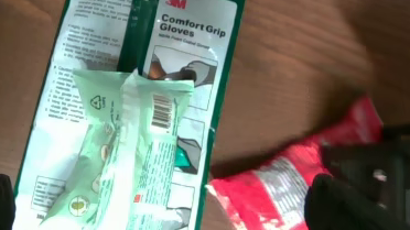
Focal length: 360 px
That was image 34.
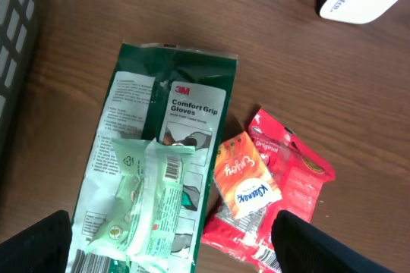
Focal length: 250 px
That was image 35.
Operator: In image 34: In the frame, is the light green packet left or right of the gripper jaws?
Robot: Left.
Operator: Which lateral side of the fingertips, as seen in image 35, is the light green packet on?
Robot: Left.
